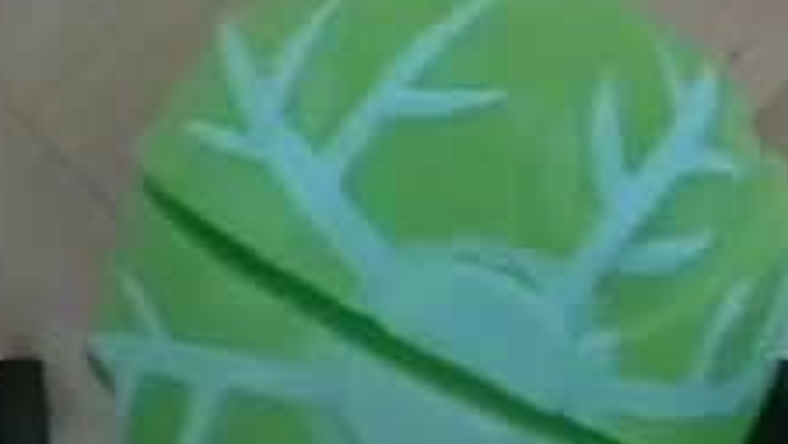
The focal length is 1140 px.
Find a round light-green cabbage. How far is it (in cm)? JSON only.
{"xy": [443, 309], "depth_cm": 7.4}
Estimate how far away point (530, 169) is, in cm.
7.3
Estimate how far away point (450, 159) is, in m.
0.074
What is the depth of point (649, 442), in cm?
7.7
